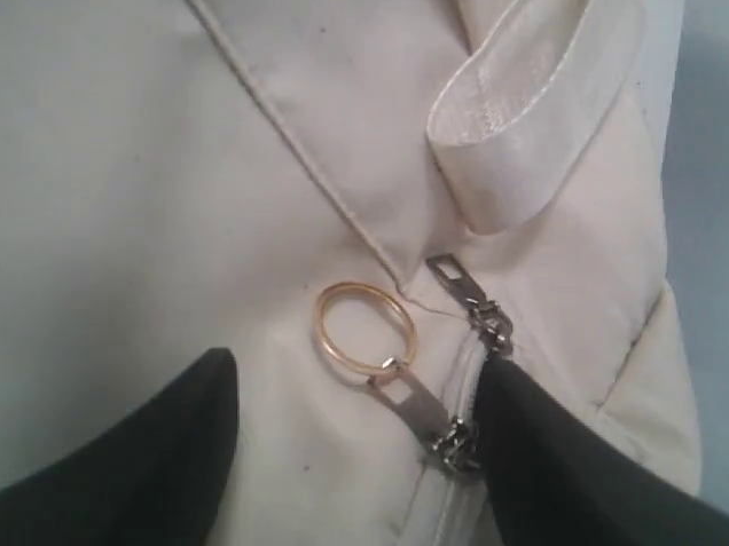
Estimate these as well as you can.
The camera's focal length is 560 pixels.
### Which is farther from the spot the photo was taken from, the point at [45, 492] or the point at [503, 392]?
the point at [503, 392]

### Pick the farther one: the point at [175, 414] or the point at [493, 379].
the point at [493, 379]

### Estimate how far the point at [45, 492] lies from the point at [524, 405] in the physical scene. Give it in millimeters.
about 71 mm

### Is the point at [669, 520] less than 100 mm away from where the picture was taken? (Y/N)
Y

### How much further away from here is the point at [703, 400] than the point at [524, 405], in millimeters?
about 355 mm

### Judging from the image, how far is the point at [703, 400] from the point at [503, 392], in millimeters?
about 429 mm

